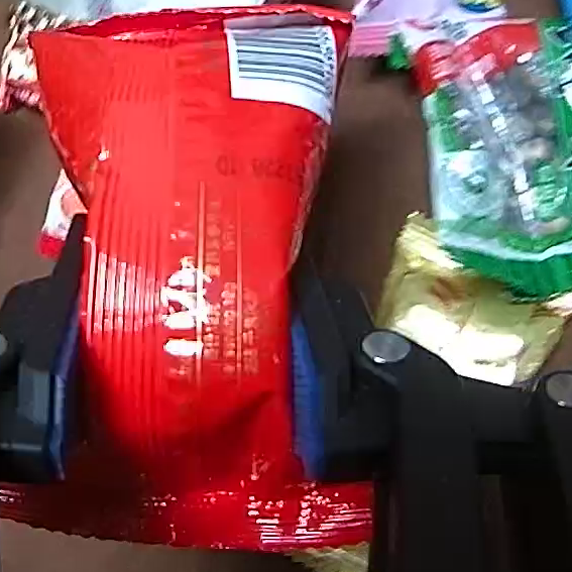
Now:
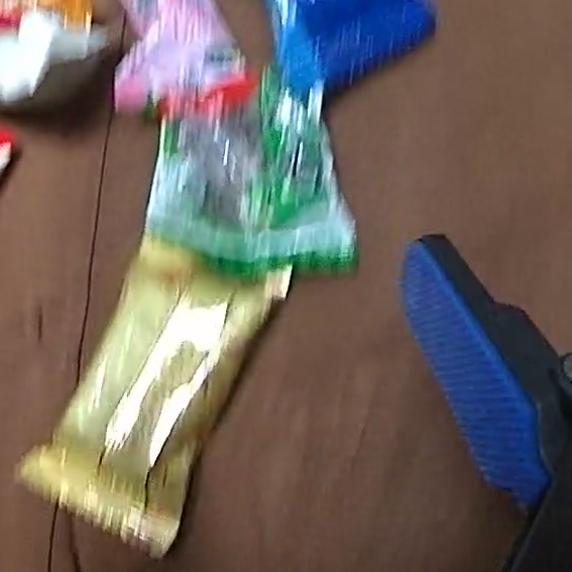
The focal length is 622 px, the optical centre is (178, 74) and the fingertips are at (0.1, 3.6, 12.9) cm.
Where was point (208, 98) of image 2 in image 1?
[468, 49]
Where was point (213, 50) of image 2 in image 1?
out of view
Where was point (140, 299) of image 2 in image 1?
[412, 316]
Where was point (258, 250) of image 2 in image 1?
[554, 261]
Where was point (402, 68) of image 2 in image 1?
out of view
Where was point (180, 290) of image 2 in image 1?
[461, 307]
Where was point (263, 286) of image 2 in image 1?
[559, 303]
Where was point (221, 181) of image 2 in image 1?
[502, 166]
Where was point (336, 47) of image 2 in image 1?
out of view
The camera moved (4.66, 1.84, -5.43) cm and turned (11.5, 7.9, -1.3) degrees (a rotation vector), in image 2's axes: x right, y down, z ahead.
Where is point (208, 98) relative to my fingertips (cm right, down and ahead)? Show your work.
Match in image 1: (468, 49)
Lens distortion: too large to triangulate
Estimated depth ≈ 21.2 cm
Right of the camera = (x - centre x) × depth / focal length = (208 - 178) × 21.2 / 622 = 1.0 cm
Down from the camera = (y - centre y) × depth / focal length = (98 - 74) × 21.2 / 622 = 0.8 cm
Offset = (right, down, depth) - fingertips = (1.0, 0.8, 21.2) - (0.1, 3.6, 12.9) = (0.9, -2.8, 8.3) cm
If I closed now, would that point be between the fingertips? no
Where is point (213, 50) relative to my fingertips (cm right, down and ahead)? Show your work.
Match in image 1: out of view, so can't triangulate
Estimated depth ≈ 22.9 cm
Right of the camera = (x - centre x) × depth / focal length = (213 - 178) × 22.9 / 622 = 1.3 cm
Down from the camera = (y - centre y) × depth / focal length = (50 - 74) × 22.9 / 622 = -0.9 cm
Offset = (right, down, depth) - fingertips = (1.3, -0.9, 22.9) - (0.1, 3.6, 12.9) = (1.2, -4.5, 10.0) cm
If I closed now, would that point be between the fingertips? no
